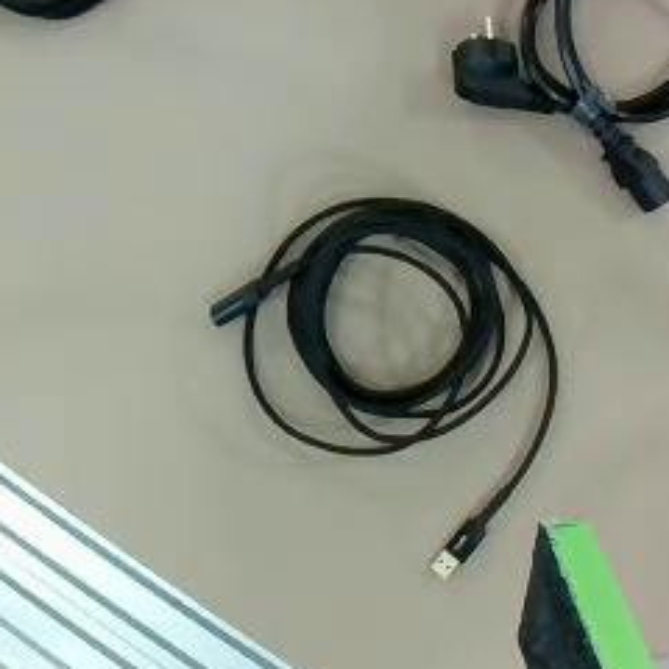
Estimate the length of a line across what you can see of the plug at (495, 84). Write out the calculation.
True span ≈ 4.7 cm
Endpoints: (464, 40), (514, 110)
Apparent span = √((514 - 464)² + (110 - 40)²) = 86 px
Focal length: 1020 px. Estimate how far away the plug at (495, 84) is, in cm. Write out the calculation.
Depth = focal length · true span / apparent span = 1020 · 4.7 / 86 = 55.7 cm
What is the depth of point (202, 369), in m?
0.561
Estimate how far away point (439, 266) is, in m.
0.547
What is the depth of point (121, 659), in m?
0.698
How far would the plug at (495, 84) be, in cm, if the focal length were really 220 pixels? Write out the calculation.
Depth = focal length · true span / apparent span = 220 · 4.7 / 86 = 12.0 cm
